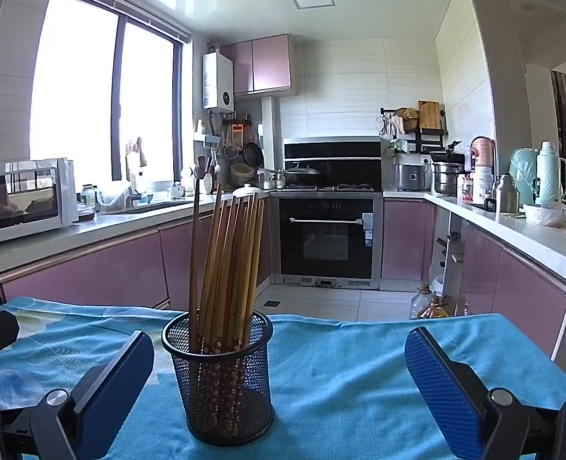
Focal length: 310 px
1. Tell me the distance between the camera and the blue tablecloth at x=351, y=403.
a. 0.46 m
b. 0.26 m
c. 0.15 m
b.
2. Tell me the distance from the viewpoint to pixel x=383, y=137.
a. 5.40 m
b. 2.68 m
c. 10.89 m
b.
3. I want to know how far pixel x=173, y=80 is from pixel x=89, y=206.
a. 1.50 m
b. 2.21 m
a.
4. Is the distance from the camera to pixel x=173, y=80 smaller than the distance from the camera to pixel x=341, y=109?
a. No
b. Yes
b.
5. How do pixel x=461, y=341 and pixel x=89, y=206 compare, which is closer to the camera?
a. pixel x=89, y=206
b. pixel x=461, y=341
b.
